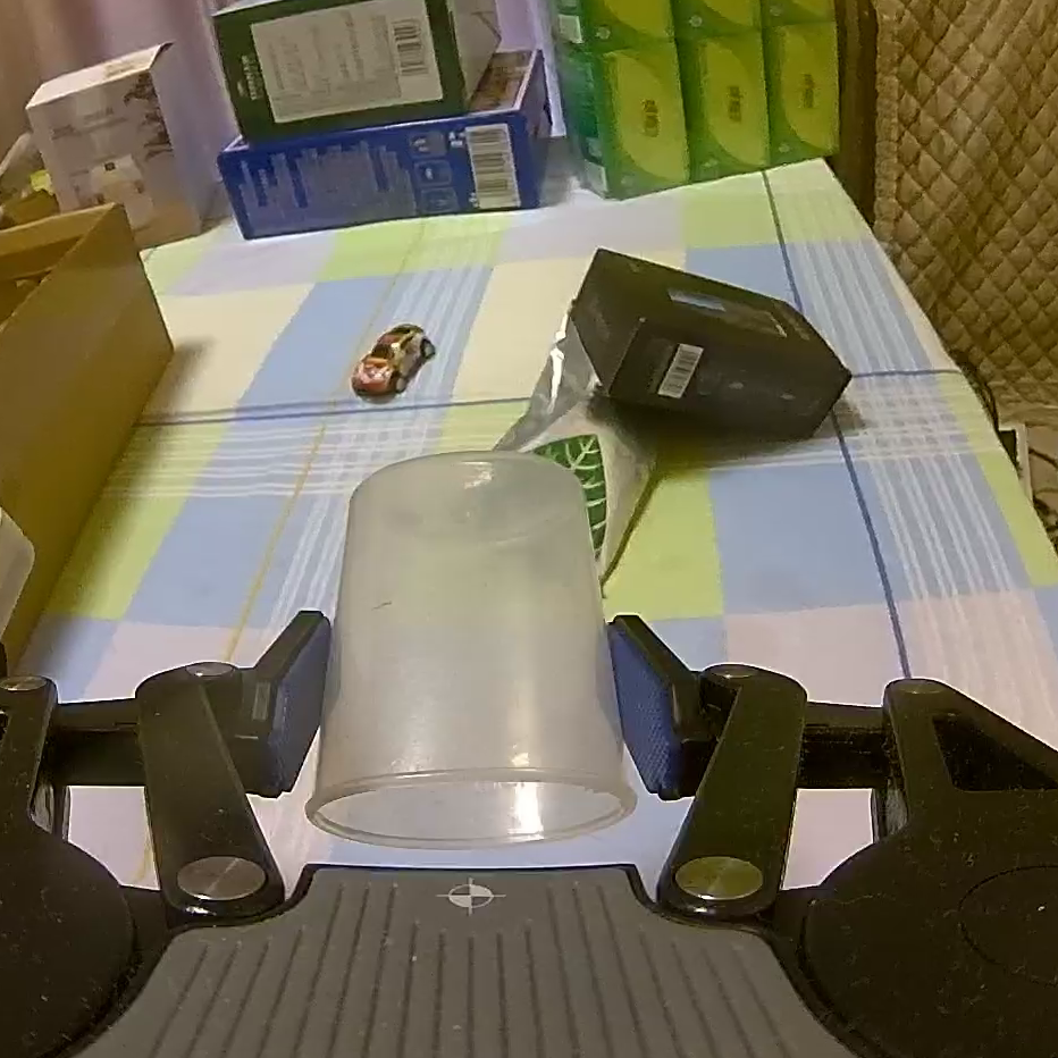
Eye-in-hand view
Input: What's the camera depth reading for the small toy car? Measure in millimetres. A rough figure will do. Leave out the unit.
Output: 523
Input: How long is the matte black box at (x=670, y=338) in reality? Measure in millimetres. A rough figure will do. Leave out the unit.
Output: 149
Input: How far do you reckon the cardboard box at (x=1, y=364) is from the small toy car at (x=386, y=369)? Measure in millimetres. A rough figure will do. Leave out the unit.
Output: 232
